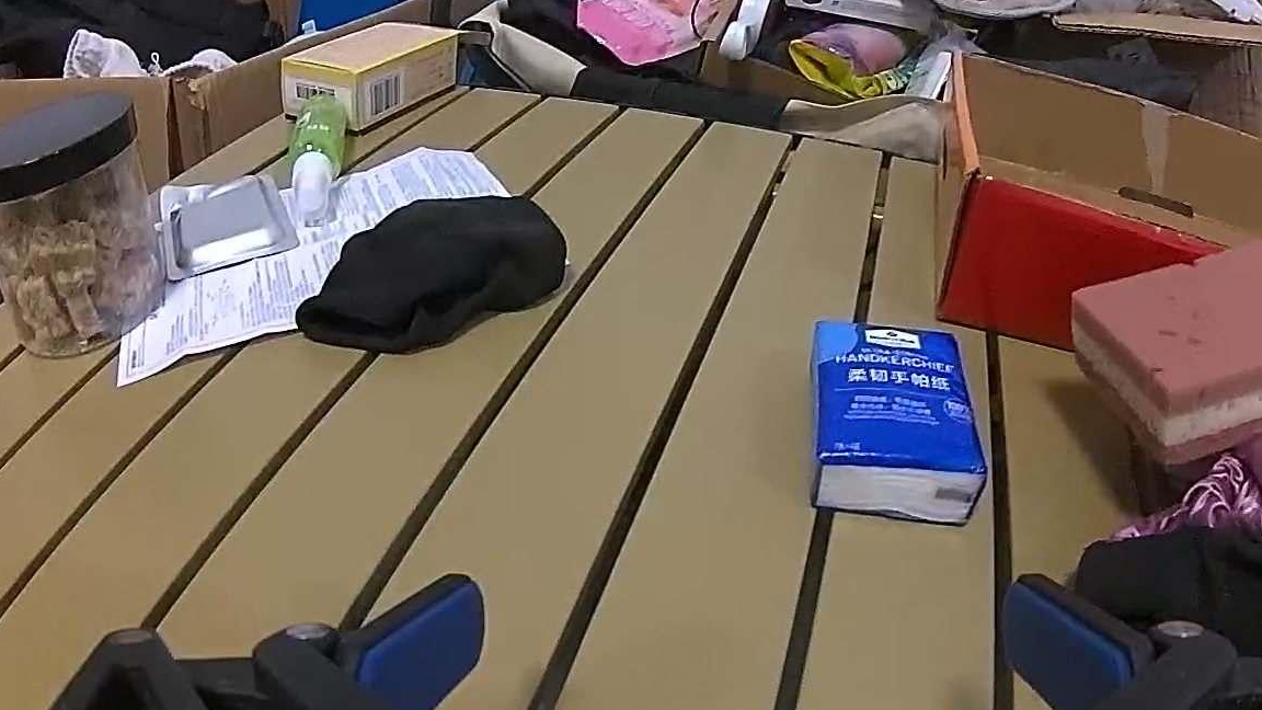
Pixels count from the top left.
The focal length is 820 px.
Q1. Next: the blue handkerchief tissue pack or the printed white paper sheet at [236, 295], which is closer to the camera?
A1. blue handkerchief tissue pack

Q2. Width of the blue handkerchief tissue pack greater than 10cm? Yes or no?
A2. No.

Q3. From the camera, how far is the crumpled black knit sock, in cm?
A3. 29.8

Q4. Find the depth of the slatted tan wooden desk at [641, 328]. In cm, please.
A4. 32.4

